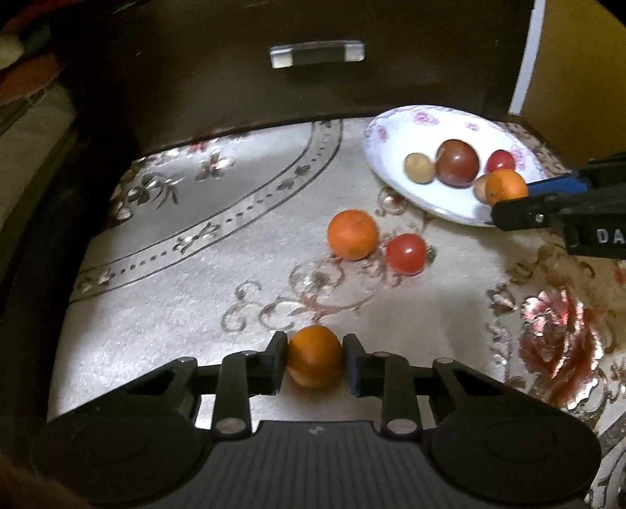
Prompt: From the camera, how far is the point at (370, 46), in mm?
Response: 232

Prompt: Tell me how far into the scene the point at (297, 40) sits, measured from the camera. [mm]
Response: 222

Prompt: Tell me the distance from the viewpoint to the point at (420, 270). [mm]
Response: 188

